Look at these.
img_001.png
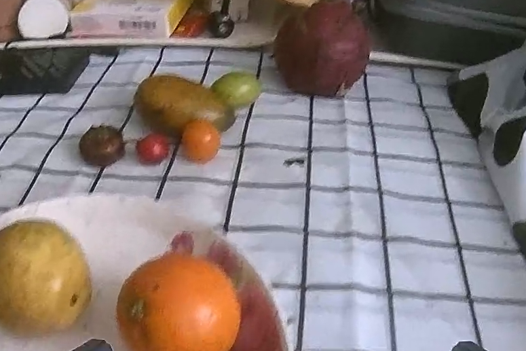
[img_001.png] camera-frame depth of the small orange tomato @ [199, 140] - 325 millimeters
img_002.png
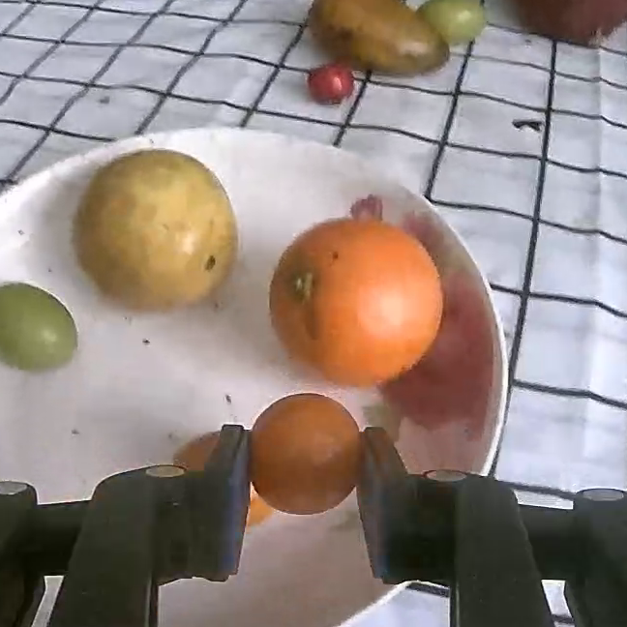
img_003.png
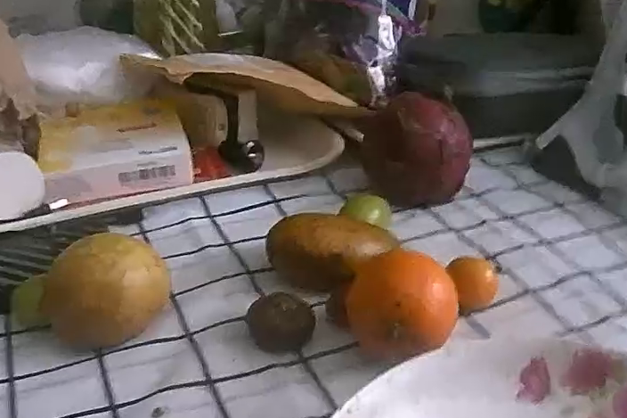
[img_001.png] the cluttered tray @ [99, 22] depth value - 457 millimeters
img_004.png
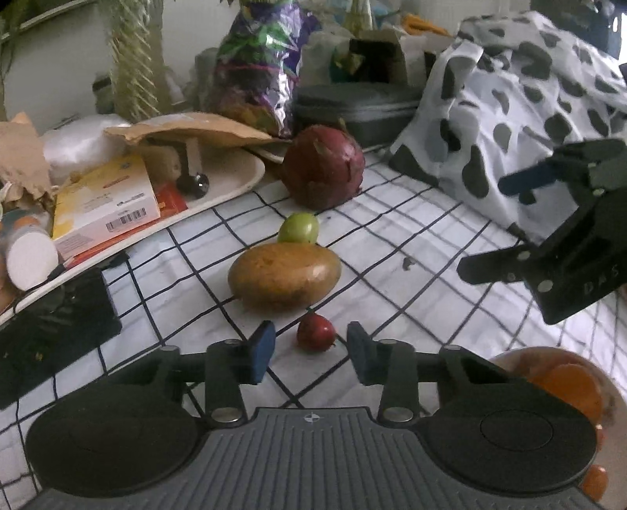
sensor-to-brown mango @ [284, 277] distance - 165 millimeters
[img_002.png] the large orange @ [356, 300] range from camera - 200 millimeters
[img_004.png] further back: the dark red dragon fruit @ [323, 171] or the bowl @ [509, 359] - The dark red dragon fruit
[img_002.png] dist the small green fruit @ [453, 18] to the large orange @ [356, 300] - 227 millimeters
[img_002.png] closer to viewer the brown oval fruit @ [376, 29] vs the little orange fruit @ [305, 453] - The little orange fruit
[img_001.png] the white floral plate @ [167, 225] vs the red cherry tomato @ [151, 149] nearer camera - The white floral plate
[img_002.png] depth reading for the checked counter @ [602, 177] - 303 millimeters
